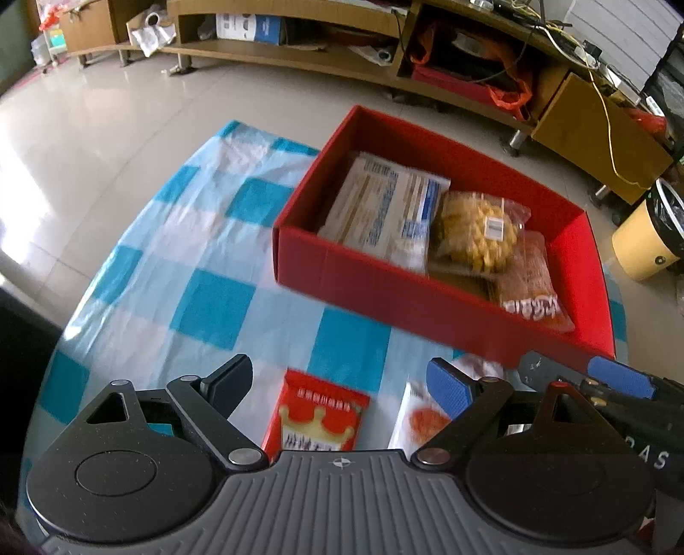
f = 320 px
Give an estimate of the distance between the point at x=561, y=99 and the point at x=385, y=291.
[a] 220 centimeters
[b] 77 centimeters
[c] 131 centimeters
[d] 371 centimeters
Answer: [b] 77 centimeters
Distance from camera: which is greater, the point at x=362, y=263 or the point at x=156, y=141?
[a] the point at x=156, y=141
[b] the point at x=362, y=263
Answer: [a] the point at x=156, y=141
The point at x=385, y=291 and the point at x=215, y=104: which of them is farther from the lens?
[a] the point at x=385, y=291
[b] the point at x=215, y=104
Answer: [b] the point at x=215, y=104
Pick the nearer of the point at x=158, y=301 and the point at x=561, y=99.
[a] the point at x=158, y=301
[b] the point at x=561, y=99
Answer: [a] the point at x=158, y=301
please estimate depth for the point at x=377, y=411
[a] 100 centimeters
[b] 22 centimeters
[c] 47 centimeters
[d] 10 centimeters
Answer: [b] 22 centimeters
